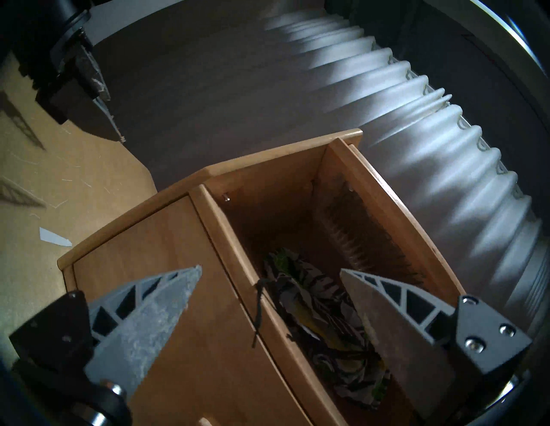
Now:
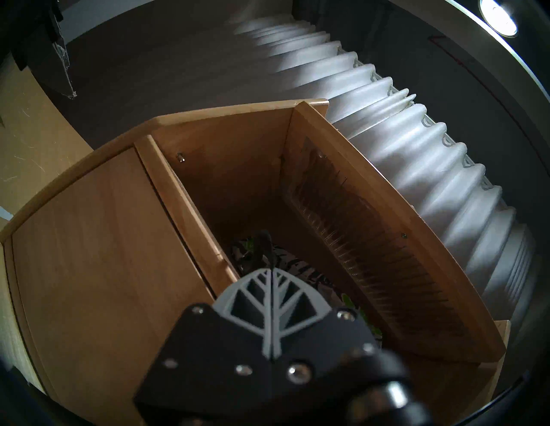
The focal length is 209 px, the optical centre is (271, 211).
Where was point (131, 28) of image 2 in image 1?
[163, 24]
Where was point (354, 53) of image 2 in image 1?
[389, 49]
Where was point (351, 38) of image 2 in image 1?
[385, 31]
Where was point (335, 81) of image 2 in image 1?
[369, 78]
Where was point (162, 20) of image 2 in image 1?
[194, 16]
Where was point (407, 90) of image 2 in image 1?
[442, 90]
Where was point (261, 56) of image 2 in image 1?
[294, 52]
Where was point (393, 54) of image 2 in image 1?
[429, 49]
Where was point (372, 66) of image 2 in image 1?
[407, 63]
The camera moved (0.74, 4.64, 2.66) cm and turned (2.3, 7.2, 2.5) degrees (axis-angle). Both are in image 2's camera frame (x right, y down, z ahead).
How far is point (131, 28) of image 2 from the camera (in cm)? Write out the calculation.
Match in image 1: (163, 24)
Lens distortion: too large to triangulate
Depth by eye: about 136.1 cm
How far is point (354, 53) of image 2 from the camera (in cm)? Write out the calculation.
Match in image 1: (389, 49)
Lens distortion: too large to triangulate
Depth by eye: about 170.7 cm
